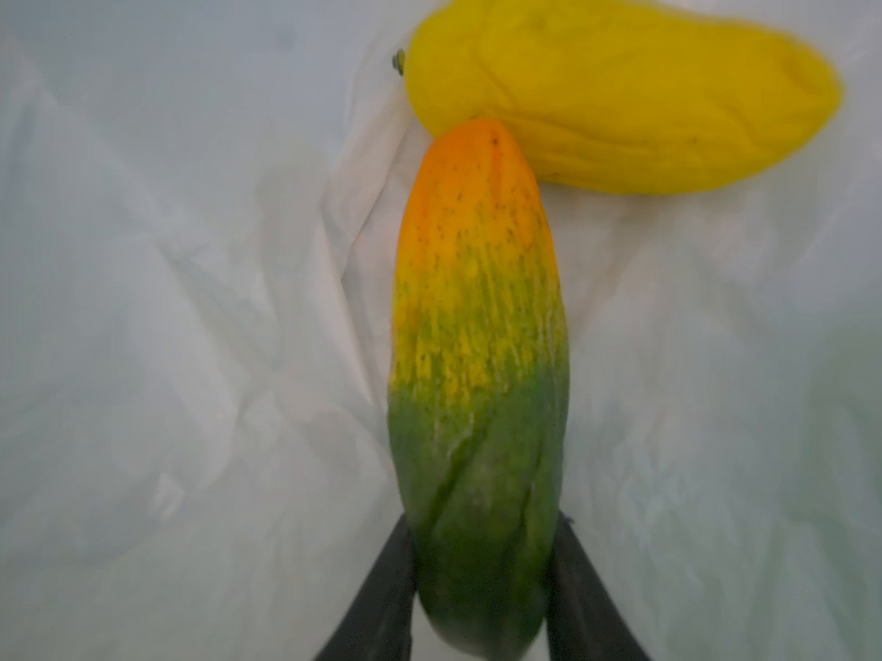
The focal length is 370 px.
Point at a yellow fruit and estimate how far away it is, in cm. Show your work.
Pixel: (622, 97)
Edges: (408, 97), (842, 97)
Size in pixels = 842 - 408 = 434 px
Physical size ≈ 11.6 cm
Depth = focal length * physical size / size in pixels = 370 * 11.6 / 434 = 9.9 cm
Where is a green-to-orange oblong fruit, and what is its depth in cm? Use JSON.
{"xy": [478, 343], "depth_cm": 6.9}
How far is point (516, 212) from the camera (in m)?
0.07
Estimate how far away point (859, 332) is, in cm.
11.8
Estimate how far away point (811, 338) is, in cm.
11.9
